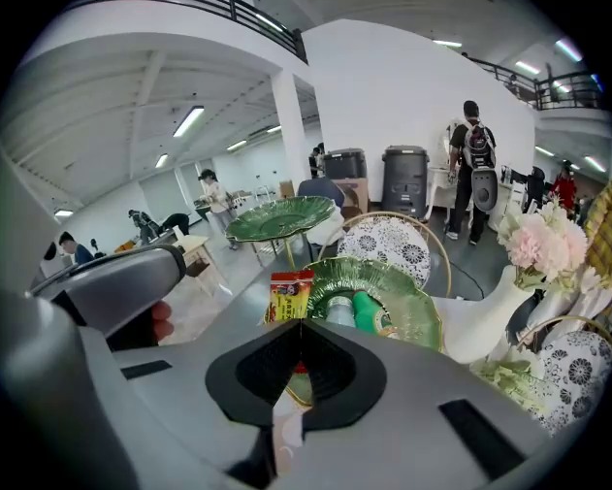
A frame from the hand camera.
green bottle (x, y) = (372,313)
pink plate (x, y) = can't see any pink plate
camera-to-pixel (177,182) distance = 406 cm
